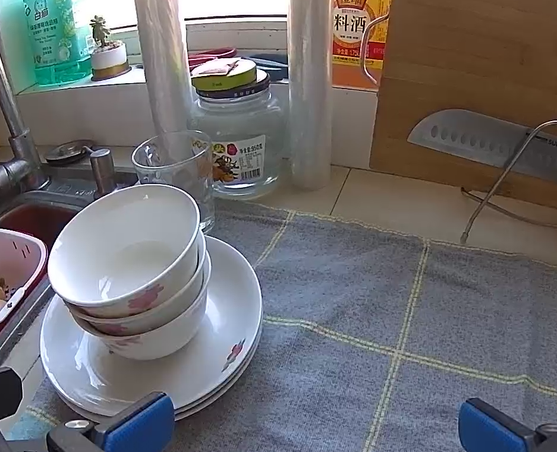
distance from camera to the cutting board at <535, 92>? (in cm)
The cutting board at <535, 92> is at a depth of 38.1 cm.
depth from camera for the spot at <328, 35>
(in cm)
Looking through the camera, the spot at <328, 35> is about 43.5 cm away.
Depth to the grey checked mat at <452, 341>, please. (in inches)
The distance from the camera to the grey checked mat at <452, 341> is 13.4 in.
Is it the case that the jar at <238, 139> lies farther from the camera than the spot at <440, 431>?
yes
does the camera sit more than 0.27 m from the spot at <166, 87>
yes
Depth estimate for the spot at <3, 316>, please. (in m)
The camera is separated from the spot at <3, 316> by 0.395 m.
